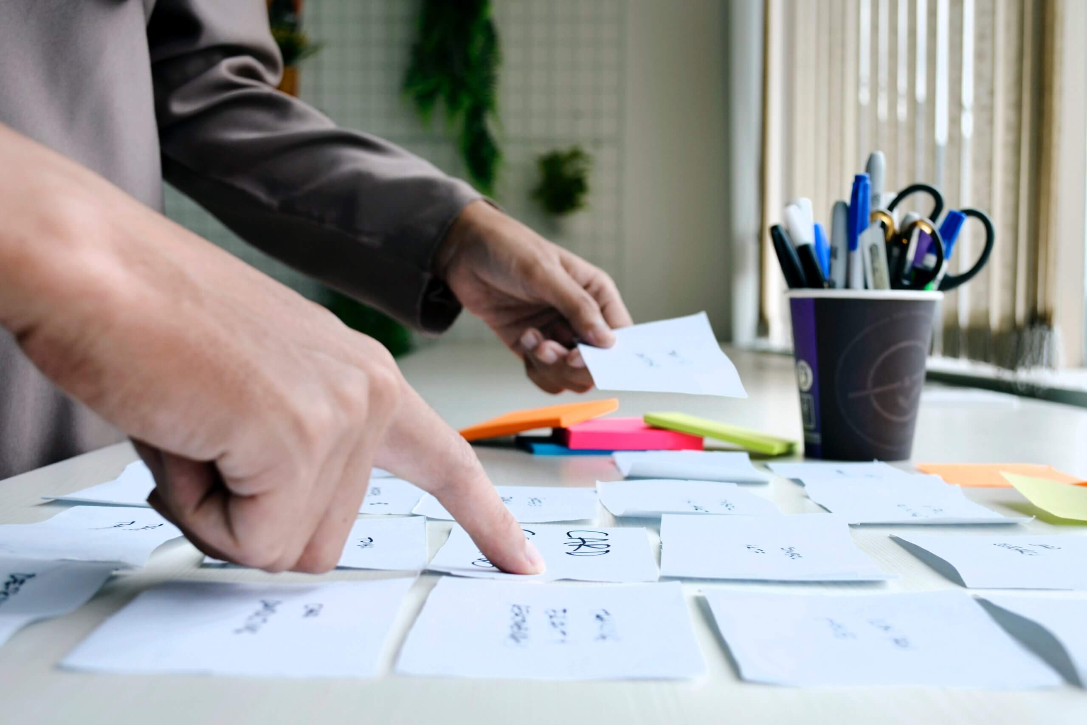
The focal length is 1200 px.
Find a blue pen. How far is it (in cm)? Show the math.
Pixel: (858, 227)
Edges: (854, 288), (861, 174)
Size in pixels = √((861 − 854)² + (288 − 174)²) = 114 px
True size ≈ 5.8 cm
Depth = focal length × true size ÷ size in pixels = 1200 × 5.8 ÷ 114 = 61.1 cm
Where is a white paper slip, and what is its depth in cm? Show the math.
Pixel: (871, 640)
Edges: (717, 627), (1060, 679)
Size in pixels = √((1060 − 717)² + (679 − 627)²) = 347 px
True size ≈ 10.7 cm
Depth = focal length × true size ÷ size in pixels = 1200 × 10.7 ÷ 347 = 37.0 cm
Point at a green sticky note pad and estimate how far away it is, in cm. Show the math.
Pixel: (723, 433)
Edges: (645, 415), (795, 449)
Size in pixels = √((795 − 645)² + (449 − 415)²) = 154 px
True size ≈ 8.2 cm
Depth = focal length × true size ÷ size in pixels = 1200 × 8.2 ÷ 154 = 63.9 cm
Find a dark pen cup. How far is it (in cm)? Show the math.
Pixel: (860, 370)
Edges: (856, 459), (864, 291)
Size in pixels = √((864 − 856)² + (459 − 291)²) = 168 px
True size ≈ 8.4 cm
Depth = focal length × true size ÷ size in pixels = 1200 × 8.4 ÷ 168 = 60.0 cm
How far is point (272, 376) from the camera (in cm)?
34.8
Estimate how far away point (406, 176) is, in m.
0.688
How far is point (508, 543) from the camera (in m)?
0.414
